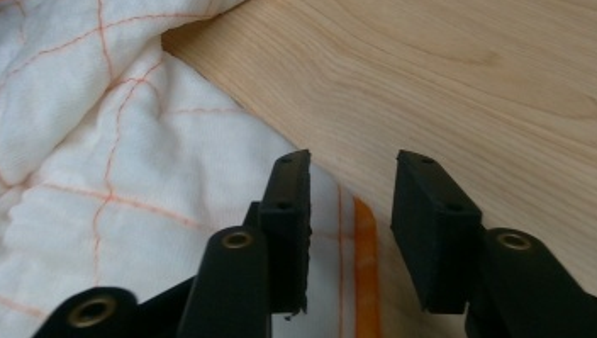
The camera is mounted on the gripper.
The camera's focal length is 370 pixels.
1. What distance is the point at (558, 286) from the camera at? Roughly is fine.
57 millimeters.
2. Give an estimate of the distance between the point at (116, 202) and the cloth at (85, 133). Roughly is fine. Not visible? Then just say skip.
30 millimeters.
